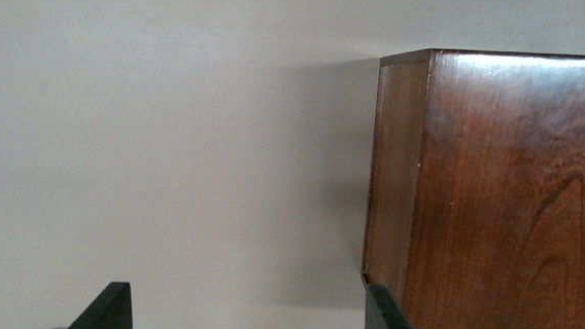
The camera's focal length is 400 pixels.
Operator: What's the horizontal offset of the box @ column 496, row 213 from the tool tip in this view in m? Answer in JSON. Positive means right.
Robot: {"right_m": 0.239}
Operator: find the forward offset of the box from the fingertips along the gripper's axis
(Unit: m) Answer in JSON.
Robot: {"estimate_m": 0.241}
